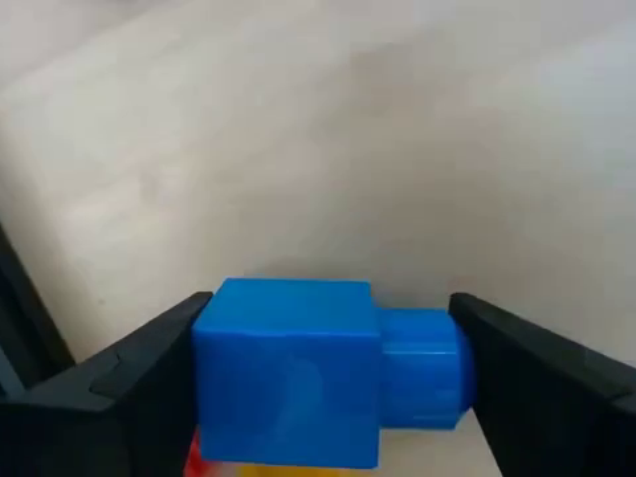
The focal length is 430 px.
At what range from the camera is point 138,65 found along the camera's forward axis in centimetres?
10.8

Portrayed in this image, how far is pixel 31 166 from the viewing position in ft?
0.388

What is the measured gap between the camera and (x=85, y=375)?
0.063 meters

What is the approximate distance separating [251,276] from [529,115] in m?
0.081

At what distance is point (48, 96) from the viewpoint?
4.43 inches

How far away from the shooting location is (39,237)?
0.124 metres

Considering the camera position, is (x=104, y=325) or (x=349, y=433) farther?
(x=104, y=325)

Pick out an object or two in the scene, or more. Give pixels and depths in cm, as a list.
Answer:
- blue block (286, 371): 7.8 cm

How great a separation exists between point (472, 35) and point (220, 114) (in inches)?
2.49

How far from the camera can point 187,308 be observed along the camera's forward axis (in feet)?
0.307

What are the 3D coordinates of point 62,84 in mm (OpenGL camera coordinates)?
(-69, 42, -111)

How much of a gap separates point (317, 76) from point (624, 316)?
0.100 meters

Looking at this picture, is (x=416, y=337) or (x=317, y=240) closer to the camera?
(x=416, y=337)

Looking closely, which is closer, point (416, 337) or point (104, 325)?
point (416, 337)

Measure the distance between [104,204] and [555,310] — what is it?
0.128 metres

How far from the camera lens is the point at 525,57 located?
0.332ft

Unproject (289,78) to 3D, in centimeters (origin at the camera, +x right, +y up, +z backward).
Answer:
(-0.7, 4.0, -10.7)

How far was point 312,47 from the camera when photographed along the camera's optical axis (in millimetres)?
104
